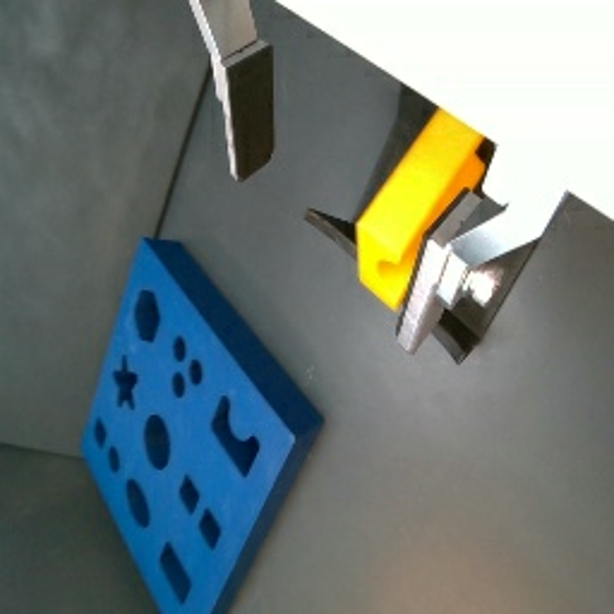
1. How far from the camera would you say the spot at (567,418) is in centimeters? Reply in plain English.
It's roughly 24.0 cm from the lens.
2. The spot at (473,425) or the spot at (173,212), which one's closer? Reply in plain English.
The spot at (473,425) is nearer.
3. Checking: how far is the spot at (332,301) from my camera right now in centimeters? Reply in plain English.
32.8 cm.
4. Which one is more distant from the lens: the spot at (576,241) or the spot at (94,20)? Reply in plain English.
That's the spot at (94,20).
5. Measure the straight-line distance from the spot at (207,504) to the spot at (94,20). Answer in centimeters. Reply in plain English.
36.0 cm
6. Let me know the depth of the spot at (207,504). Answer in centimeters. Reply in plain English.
Close to 34.6 cm.
